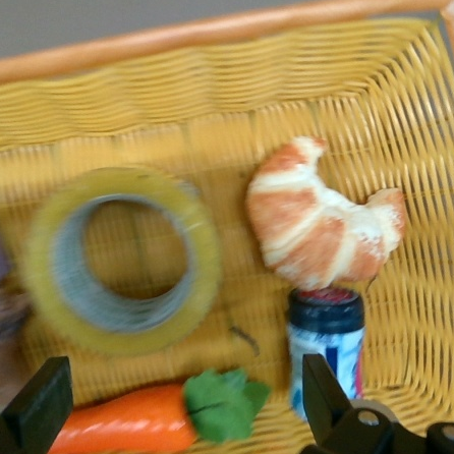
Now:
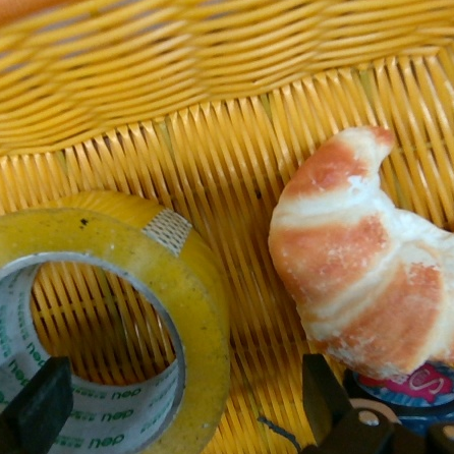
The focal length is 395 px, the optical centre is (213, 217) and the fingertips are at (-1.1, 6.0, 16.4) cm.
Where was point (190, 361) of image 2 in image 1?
[196, 266]
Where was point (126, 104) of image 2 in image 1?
[163, 110]
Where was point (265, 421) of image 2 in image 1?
[234, 331]
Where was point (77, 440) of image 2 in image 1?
[116, 321]
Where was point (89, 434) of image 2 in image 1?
[124, 319]
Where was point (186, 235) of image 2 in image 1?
[197, 196]
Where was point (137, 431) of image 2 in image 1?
[157, 314]
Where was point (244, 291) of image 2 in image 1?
[229, 238]
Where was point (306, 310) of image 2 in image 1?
[267, 245]
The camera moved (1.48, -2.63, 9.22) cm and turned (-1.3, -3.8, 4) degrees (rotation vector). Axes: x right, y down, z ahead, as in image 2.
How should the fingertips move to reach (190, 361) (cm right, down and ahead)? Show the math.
In image 1: (196, 266)
Lens distortion: small
Without the rotation = (196, 266) rotated by (1.3, 3.8, -4) degrees = (225, 257)
Parallax in y = 257 − 361 = -104 px
Pixels from centre = 257 − 217 = 40 px
Depth = (focal length × move down − pixels from centre × move ahead) ÷ parallax = (395 × (-2.63) − 40 × 9.22) ÷ (-104) = (-1038.85 − 368.8) ÷ (-104) = -1407.65 ÷ (-104) = 13.5 cm
Right of the camera = (x − centre x) × depth ÷ focal length = (190 − 213) × 13.5 ÷ 395 = -0.8 cm
Down from the camera = (y − centre y) × depth ÷ focal length = (361 − 217) × 13.5 ÷ 395 = 4.9 cm
Offset = (right, down, depth) − fingertips = (-0.8, 4.9, 13.5) − (-1.1, 6.0, 16.4) = (0.3, -1.1, -2.9) cm
Between the fingers? maybe
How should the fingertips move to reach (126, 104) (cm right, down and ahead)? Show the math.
In image 1: (163, 110)
Lens distortion: small
Without the rotation = (163, 110) rotated by (1.3, 3.8, -4) degrees = (182, 104)
Parallax in x = 182 − 126 = 56 px
Pixels from centre = 182 − 213 = -31 px
Depth = (focal length × move right − pixels from centre × move ahead) ÷ parallax = (395 × 1.48 − (-31) × 9.22) ÷ 56 = (584.6 − (-285.82)) ÷ 56 = 870.42 ÷ 56 = 15.5 cm
Right of the camera = (x − centre x) × depth ÷ focal length = (126 − 213) × 15.5 ÷ 395 = -3.4 cm
Down from the camera = (y − centre y) × depth ÷ focal length = (104 − 217) × 15.5 ÷ 395 = -4.4 cm
Offset = (right, down, depth) − fingertips = (-3.4, -4.4, 15.5) − (-1.1, 6.0, 16.4) = (-2.3, -10.4, -0.9) cm
Between the fingers? no
